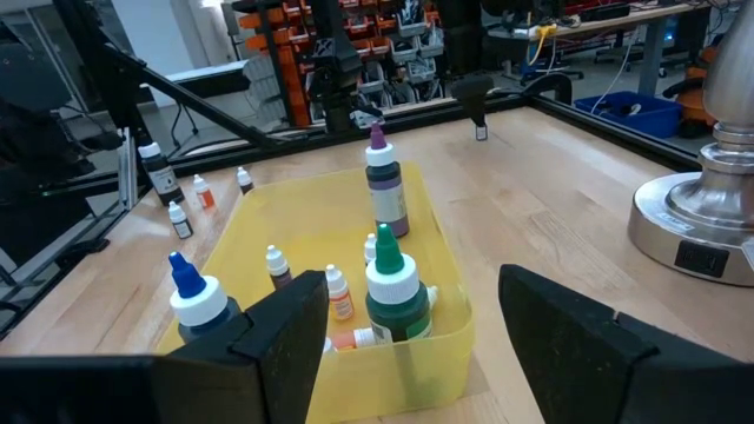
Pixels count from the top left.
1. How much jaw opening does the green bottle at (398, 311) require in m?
Maybe 0.026m.
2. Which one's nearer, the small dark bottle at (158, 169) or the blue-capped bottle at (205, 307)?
The blue-capped bottle is closer to the camera.
